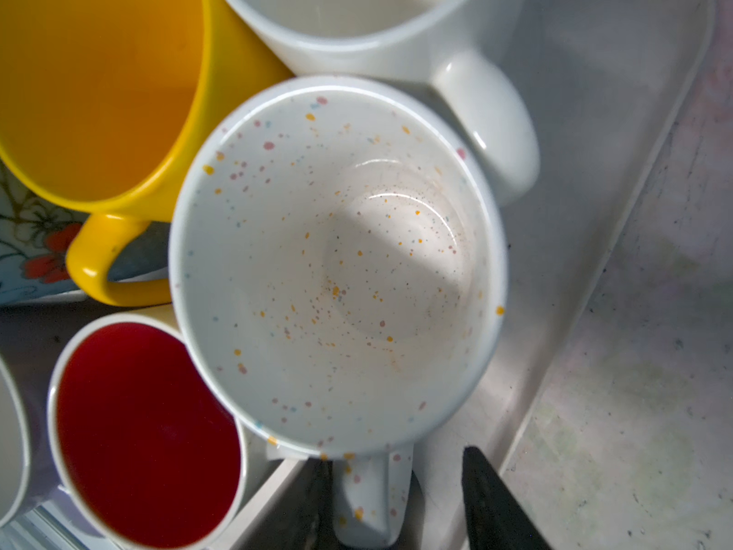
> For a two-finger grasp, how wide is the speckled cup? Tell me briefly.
It measures about 8.7cm.
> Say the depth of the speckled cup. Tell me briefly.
I'd estimate 14.5cm.
